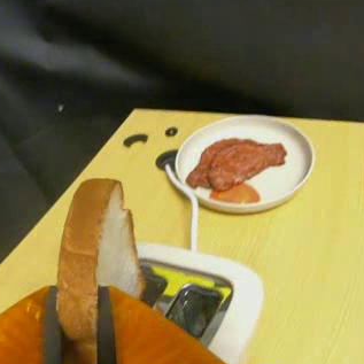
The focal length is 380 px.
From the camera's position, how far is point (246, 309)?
0.229 m

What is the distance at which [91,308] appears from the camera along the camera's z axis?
12.0 cm

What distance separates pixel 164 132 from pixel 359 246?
42.1 cm

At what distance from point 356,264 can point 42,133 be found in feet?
2.661

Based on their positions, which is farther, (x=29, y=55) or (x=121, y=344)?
(x=29, y=55)

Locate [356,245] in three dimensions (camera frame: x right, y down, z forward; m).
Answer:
(0.220, 0.092, 0.426)

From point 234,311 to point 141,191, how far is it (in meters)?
0.363

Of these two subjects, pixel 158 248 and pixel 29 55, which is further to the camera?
pixel 29 55

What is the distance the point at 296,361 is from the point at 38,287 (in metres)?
0.326

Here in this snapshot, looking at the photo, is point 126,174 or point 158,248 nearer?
point 158,248

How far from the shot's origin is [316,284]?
39.6cm

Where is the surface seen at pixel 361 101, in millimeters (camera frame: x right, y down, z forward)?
(343, -153, 628)

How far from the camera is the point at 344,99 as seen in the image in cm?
63.8

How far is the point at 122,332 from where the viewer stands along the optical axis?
111mm

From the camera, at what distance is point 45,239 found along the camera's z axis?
51.5 centimetres

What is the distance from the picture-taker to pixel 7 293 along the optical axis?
1.427 feet

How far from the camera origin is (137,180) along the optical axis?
0.592m
